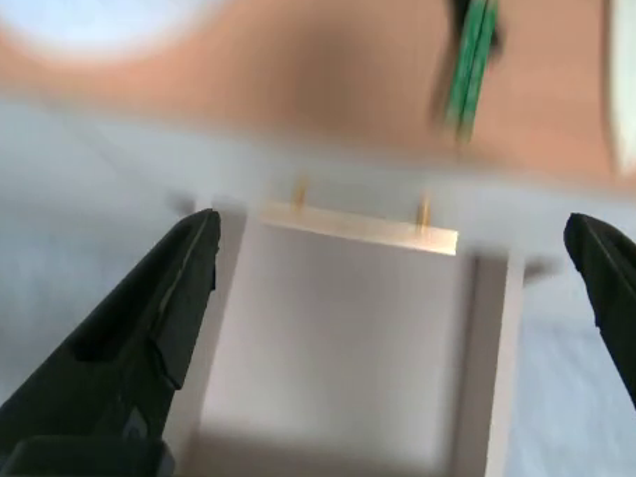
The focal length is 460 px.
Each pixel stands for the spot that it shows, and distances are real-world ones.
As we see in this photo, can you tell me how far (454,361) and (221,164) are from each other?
403mm

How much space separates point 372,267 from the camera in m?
0.605

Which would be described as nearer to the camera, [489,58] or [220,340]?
[489,58]

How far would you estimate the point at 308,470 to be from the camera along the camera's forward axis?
558 millimetres

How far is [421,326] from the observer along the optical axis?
57.9cm

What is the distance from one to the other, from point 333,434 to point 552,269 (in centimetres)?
33.0

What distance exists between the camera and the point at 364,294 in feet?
1.967

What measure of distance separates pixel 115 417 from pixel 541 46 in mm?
255

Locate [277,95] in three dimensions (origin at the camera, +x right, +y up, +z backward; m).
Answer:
(-0.020, 0.073, -0.236)

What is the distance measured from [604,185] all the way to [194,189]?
0.285m

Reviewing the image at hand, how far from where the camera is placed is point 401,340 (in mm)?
581

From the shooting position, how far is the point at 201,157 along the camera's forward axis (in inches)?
11.61

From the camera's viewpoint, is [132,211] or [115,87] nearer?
[115,87]

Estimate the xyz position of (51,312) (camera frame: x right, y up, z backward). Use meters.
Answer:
(-0.559, -0.156, -1.014)

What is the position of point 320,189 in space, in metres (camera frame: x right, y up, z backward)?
(0.003, 0.034, -0.317)

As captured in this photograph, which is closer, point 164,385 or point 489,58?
point 164,385

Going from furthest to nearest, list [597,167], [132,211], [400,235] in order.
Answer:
[132,211], [400,235], [597,167]

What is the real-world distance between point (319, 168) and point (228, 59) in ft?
0.258

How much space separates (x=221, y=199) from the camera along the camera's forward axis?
1.277 feet

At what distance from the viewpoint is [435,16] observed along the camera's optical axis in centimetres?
24.6

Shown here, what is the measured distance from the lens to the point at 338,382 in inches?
22.91

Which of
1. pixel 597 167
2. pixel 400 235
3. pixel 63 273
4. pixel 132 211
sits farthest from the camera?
pixel 63 273

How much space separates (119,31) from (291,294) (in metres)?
0.424
